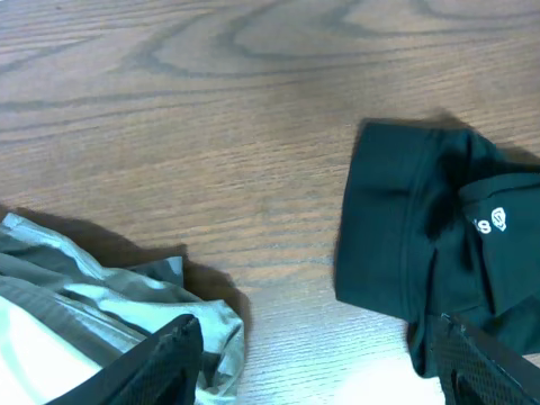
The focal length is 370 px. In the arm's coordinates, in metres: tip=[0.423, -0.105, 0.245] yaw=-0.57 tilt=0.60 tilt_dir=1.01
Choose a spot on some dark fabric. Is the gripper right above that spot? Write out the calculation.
Dark fabric: pixel (527, 248)
Spot straight below the gripper: (316, 276)
Error right in the image ≈ 0.163 m
Error up in the image ≈ 0.027 m
Image right, in the arm's axes = (cos(yaw), sin(yaw)) = (cos(-0.57), sin(-0.57)) = (0.842, -0.540)
Image up, in the arm's axes = (-sin(yaw), cos(yaw)) = (0.540, 0.842)
Move = error right × image right + error up × image up = 0.163 × (0.842, -0.540) + 0.027 × (0.540, 0.842) = (0.152, -0.065) m
New position = tip + move = (0.423, -0.105) + (0.152, -0.065) = (0.575, -0.170) m
Distance to move = √(0.152² + (-0.065)²) = 0.165 m
Lined up (within 0.02 m)? 0.165 ≥ 0.02, so no
